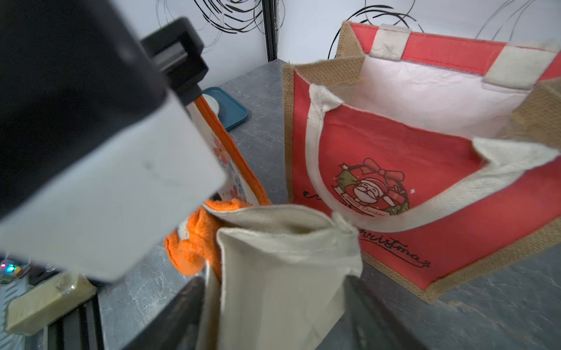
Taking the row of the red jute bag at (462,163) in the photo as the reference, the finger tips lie below it.
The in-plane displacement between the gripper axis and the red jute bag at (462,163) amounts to 0.14 meters to the right and 0.03 meters up.
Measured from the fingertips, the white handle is 0.16 meters away.
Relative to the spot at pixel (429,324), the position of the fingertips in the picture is higher.
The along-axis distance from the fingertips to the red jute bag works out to 0.08 meters.
